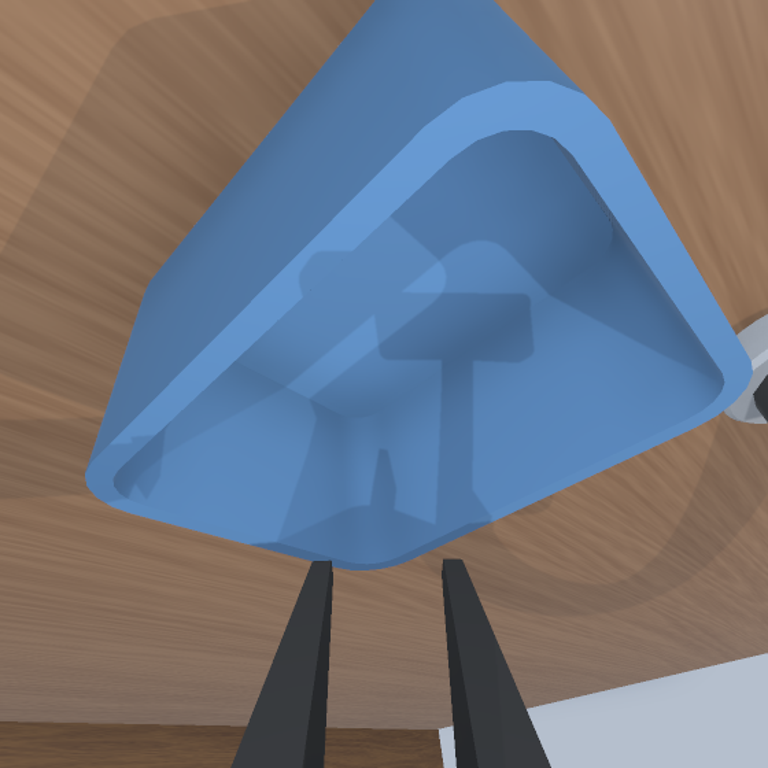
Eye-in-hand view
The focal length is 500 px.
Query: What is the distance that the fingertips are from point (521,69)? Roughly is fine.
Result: Roughly 113 millimeters
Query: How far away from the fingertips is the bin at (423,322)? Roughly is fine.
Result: Roughly 129 millimeters
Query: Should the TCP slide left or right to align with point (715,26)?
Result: Right
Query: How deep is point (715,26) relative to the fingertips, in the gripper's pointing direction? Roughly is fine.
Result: Roughly 115 millimeters
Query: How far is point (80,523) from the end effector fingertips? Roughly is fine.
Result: Roughly 306 millimeters
